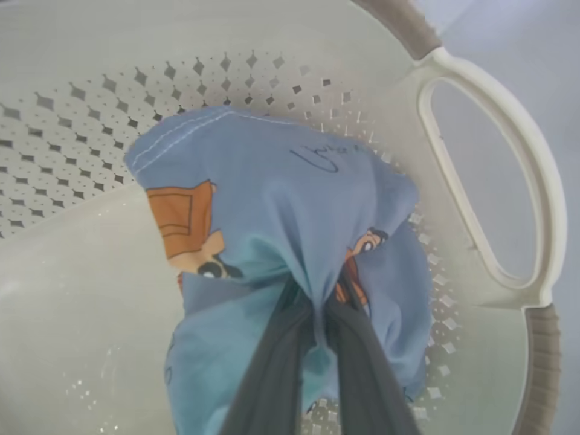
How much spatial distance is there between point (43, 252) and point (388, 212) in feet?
0.759

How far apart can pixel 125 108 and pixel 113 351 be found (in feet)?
0.561

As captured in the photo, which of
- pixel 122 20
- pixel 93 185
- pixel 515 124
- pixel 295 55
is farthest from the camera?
pixel 93 185

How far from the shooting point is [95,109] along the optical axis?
0.144 meters

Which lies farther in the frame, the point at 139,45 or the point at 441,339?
the point at 441,339

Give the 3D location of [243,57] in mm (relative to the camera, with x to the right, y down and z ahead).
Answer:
(-21, -75, 145)

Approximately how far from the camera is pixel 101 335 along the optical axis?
221 millimetres

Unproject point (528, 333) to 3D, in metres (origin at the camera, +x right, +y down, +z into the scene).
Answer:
(0.103, 0.051, 0.113)

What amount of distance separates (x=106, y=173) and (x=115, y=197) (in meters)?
0.031

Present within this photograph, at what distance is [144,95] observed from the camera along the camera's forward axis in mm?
149

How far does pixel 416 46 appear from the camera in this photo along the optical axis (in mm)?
114

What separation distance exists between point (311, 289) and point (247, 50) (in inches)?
4.56

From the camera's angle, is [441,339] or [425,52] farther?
[441,339]

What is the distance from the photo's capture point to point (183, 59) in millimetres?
138

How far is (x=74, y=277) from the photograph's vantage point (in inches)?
8.86

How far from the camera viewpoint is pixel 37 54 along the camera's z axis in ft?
0.365

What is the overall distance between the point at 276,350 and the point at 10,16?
0.138m

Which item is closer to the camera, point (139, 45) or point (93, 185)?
point (139, 45)

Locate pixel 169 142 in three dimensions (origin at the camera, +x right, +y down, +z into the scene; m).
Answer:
(-0.044, -0.028, 0.116)

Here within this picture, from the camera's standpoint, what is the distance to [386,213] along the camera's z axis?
0.120 meters

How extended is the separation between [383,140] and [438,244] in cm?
6.2

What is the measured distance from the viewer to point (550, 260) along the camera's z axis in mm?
102

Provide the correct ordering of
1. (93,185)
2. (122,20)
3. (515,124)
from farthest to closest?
(93,185) > (122,20) > (515,124)
